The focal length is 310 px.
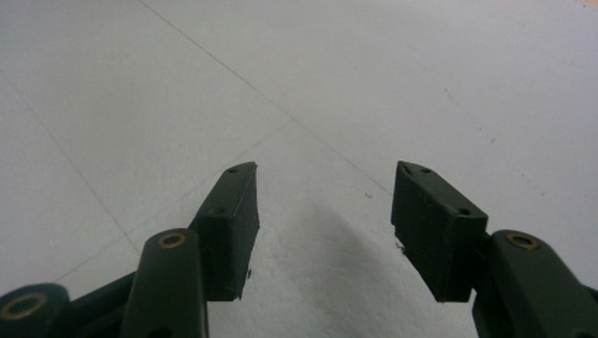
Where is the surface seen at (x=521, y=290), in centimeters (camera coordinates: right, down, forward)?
(3.7, 2.0, 5.0)

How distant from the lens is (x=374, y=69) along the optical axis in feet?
0.627

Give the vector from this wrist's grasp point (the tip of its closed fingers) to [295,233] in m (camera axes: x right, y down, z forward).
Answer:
(-0.010, 0.020, 0.013)

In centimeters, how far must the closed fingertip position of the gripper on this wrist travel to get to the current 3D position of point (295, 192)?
2.6

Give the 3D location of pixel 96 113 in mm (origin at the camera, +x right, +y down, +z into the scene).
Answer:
(-100, -27, 150)

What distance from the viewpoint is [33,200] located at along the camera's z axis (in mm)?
122

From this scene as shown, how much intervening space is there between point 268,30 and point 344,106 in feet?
0.269

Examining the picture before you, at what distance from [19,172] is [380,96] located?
0.178 meters

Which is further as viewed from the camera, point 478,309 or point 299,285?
point 299,285

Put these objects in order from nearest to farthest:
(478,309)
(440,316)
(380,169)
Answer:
(478,309) → (440,316) → (380,169)

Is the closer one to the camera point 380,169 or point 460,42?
point 380,169

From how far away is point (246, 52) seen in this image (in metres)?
0.189

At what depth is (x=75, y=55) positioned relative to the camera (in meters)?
0.173

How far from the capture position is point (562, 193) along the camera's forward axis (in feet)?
0.491

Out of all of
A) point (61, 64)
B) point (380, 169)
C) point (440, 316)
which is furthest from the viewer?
point (61, 64)

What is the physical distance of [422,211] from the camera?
3.12 inches

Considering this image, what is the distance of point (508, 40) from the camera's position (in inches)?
8.96

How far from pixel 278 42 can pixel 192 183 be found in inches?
4.48

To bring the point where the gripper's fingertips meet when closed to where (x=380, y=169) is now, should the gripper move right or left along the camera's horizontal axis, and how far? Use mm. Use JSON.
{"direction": "right", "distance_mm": 30}

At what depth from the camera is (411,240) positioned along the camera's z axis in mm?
86

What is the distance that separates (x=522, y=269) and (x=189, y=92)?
6.28 inches

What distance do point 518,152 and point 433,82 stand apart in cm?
6.2

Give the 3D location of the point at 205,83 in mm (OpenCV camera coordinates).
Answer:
(-52, -47, 170)

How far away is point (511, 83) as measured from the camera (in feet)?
0.646

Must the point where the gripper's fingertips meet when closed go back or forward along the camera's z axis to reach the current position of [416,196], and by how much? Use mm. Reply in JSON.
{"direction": "back", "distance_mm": 31}

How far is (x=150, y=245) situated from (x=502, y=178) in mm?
160

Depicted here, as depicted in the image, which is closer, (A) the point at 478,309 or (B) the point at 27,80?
(A) the point at 478,309
